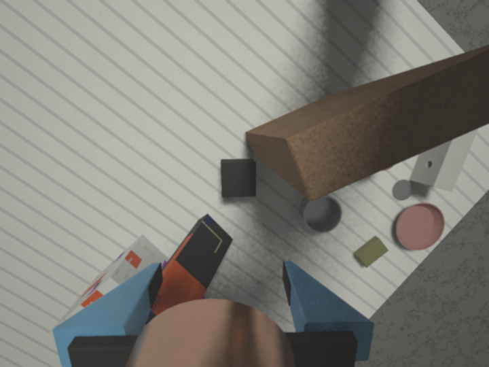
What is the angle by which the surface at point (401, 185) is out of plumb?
90 degrees
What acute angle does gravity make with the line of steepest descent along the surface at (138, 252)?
0 degrees
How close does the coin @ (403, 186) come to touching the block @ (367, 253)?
5.1 centimetres
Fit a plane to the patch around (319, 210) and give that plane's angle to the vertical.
90 degrees
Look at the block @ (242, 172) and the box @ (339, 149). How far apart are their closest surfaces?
0.4 centimetres
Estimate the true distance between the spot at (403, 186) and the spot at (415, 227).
5.5 centimetres
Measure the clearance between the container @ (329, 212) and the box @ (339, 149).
6.6 centimetres
